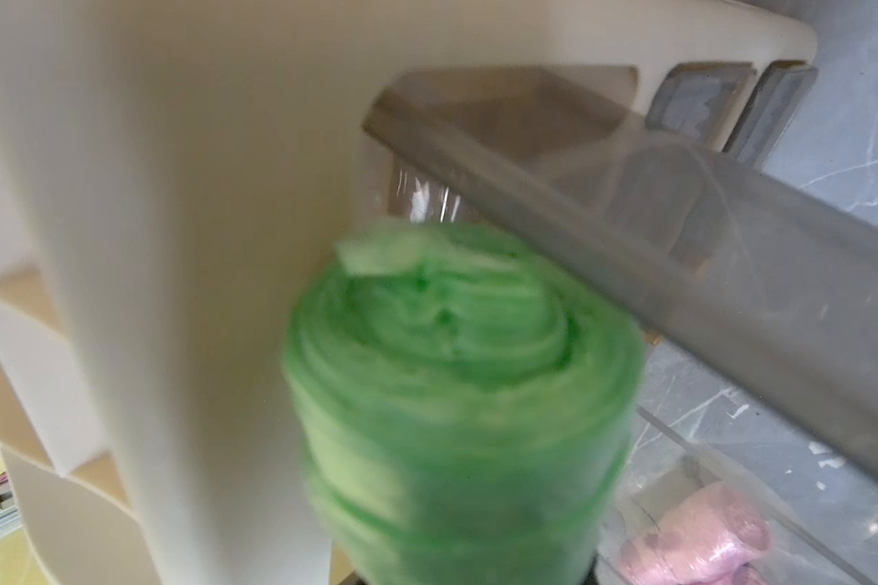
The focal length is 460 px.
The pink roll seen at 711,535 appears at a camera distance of 26.3 centimeters.
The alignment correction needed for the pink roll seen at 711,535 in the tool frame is 13.7 centimeters right and 14.9 centimeters down.
